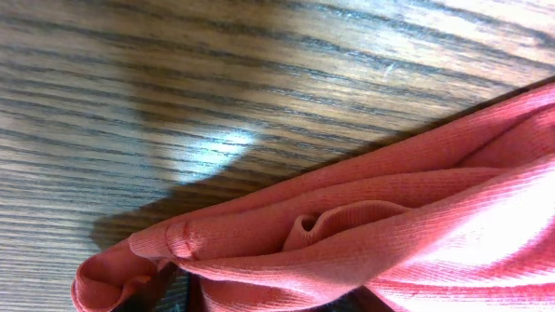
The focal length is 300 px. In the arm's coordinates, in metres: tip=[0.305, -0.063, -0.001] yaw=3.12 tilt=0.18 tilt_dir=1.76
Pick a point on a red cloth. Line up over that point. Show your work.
Red cloth: pixel (419, 222)
Going straight down, the gripper lands at: (254, 275)
Offset right in the picture ≈ 0.034 m
Offset up in the picture ≈ 0.038 m
Picture right, in the arm's axes = (cos(yaw), sin(yaw)) = (cos(3.12), sin(3.12)) = (-1.000, 0.022)
Picture up, in the arm's axes = (-sin(yaw), cos(yaw)) = (-0.022, -1.000)
Move = offset right × picture right + offset up × picture up = 0.034 × (-1.000, 0.022) + 0.038 × (-0.022, -1.000) = (-0.035, -0.037) m
Goal = tip + move = (0.305, -0.063) + (-0.035, -0.037) = (0.270, -0.100) m
Length of the move = √((-0.035)² + (-0.037)²) = 0.051 m
Lined up already (within 0.02 m)? 0.051 ≥ 0.02, so no
